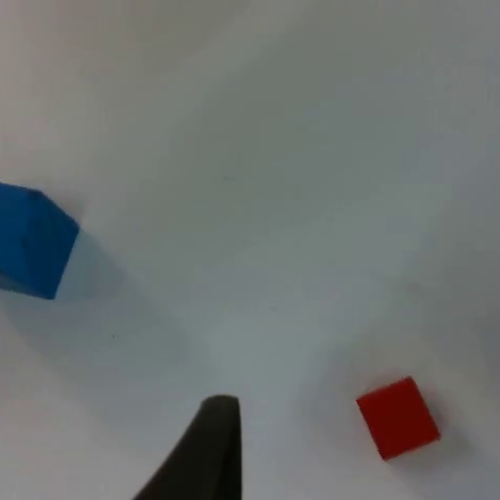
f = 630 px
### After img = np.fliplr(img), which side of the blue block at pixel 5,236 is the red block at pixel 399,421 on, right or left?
left

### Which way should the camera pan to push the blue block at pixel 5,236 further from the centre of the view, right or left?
right

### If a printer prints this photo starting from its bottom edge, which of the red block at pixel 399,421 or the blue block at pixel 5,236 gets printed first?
the red block

